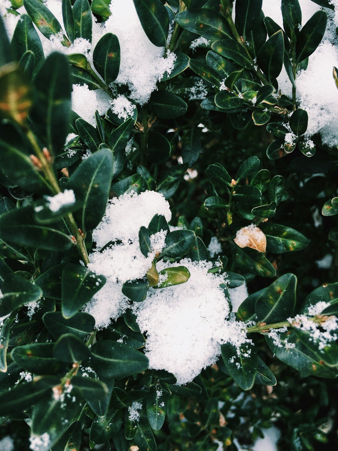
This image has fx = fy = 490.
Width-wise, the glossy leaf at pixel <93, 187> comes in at 1 cm.
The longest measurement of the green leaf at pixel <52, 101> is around 3 cm.
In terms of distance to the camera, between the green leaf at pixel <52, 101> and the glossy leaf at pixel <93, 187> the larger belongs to the glossy leaf.
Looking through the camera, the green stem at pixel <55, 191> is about 12 cm away.
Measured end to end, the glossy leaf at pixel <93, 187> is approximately 2 cm.
